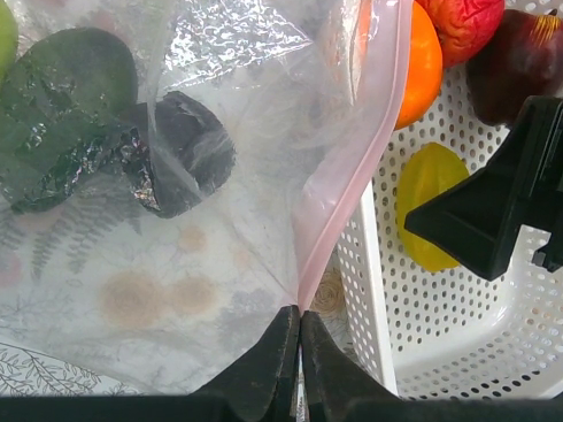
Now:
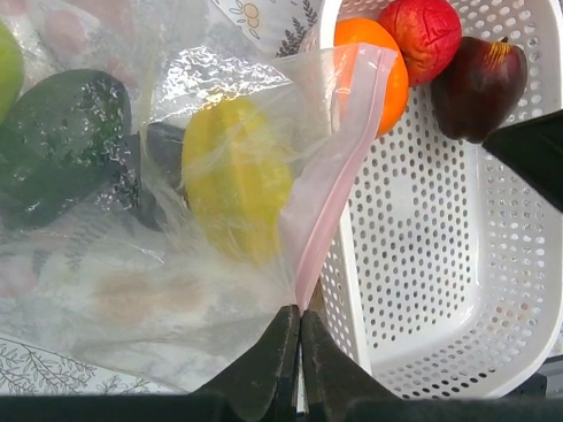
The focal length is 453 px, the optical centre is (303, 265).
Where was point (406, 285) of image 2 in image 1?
[434, 285]
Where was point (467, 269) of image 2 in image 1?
hidden
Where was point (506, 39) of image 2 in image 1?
[554, 12]
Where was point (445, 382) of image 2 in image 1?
[475, 390]
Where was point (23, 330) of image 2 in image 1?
[24, 334]
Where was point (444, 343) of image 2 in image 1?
[474, 346]
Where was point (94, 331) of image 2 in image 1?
[100, 336]
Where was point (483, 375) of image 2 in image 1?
[517, 382]
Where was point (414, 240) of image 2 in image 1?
hidden
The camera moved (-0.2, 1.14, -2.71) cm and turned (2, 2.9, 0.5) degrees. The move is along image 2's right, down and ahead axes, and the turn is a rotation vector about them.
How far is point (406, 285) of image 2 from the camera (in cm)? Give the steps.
Same point in image 1: (434, 285)
Lens distortion: small
Without the rotation = (434, 285) rotated by (-2, -2.9, -0.5) degrees = (410, 299)
Shift in y = 299 - 285 = 14 px
Pixels from centre = 299 - 265 = 34 px
Depth = (focal length * move down - pixels from centre * move ahead) / shift = (453 * 1.14 - 34 * (-2.71)) / 14 = (516.42 - (-92.14)) / 14 = 608.56 / 14 = 43.5 cm
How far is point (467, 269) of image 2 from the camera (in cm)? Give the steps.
Same point in image 1: hidden, so can't triangulate
Depth: about 47.6 cm
